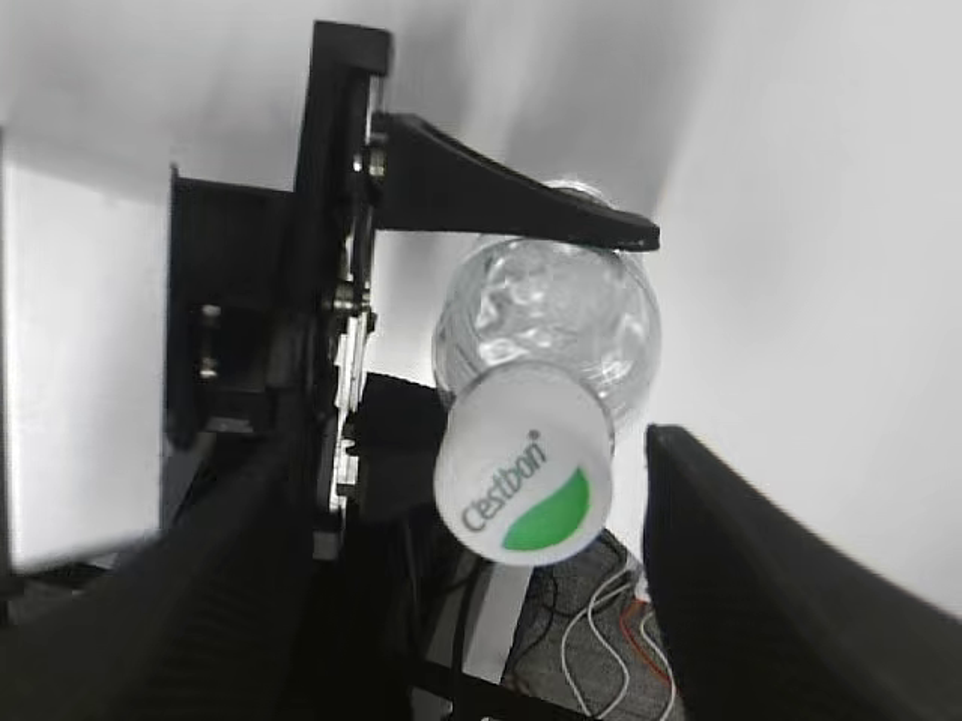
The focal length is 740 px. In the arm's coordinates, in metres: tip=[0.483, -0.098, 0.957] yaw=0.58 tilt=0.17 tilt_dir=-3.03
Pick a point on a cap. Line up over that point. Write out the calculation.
Cap: at (526, 470)
Going straight down, the gripper lands at: (479, 479)
Offset right in the picture ≈ 0.008 m
Offset up in the picture ≈ 0.002 m
Picture right, in the arm's axes = (cos(yaw), sin(yaw)) = (cos(0.58), sin(0.58)) = (0.836, 0.548)
Picture up, in the arm's axes = (-sin(yaw), cos(yaw)) = (-0.548, 0.836)
Move = offset right * picture right + offset up * picture up = 0.008 * (0.836, 0.548) + 0.002 * (-0.548, 0.836) = (0.006, 0.006) m
New position = tip + move = (0.483, -0.098) + (0.006, 0.006) = (0.489, -0.092) m
Distance to move = sqrt(0.006^2 + 0.006^2) = 0.008 m
Lined up before moving (within 0.02 m)? 0.008 < 0.02, so yes
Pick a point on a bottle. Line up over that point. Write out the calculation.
Bottle: at (549, 322)
Going straight down, the gripper lands at: (479, 479)
Offset right in the picture ≈ 0.009 m
Offset up in the picture ≈ 0.006 m
Picture right, in the arm's axes = (cos(yaw), sin(yaw)) = (cos(0.58), sin(0.58)) = (0.836, 0.548)
Picture up, in the arm's axes = (-sin(yaw), cos(yaw)) = (-0.548, 0.836)
Move = offset right * picture right + offset up * picture up = 0.009 * (0.836, 0.548) + 0.006 * (-0.548, 0.836) = (0.004, 0.010) m
New position = tip + move = (0.483, -0.098) + (0.004, 0.010) = (0.487, -0.088) m
Distance to move = sqrt(0.004^2 + 0.010^2) = 0.011 m
Lined up before moving (within 0.02 m)? 0.011 < 0.02, so yes
